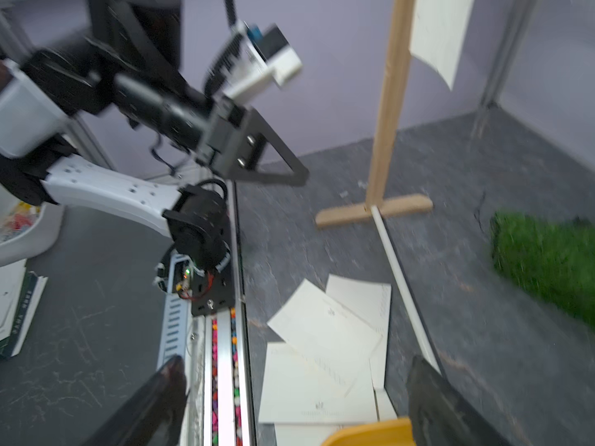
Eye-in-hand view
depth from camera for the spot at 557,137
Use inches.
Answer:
The camera is 24.3 in from the spot at 557,137.
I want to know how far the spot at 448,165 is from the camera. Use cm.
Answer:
The camera is 60.1 cm from the spot at 448,165.
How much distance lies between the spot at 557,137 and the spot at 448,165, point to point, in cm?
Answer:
approx 25.5 cm
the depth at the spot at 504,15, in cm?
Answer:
Depth: 63.0 cm.
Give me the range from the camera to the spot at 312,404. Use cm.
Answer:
Approximately 35.7 cm.
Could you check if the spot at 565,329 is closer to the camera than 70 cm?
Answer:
yes
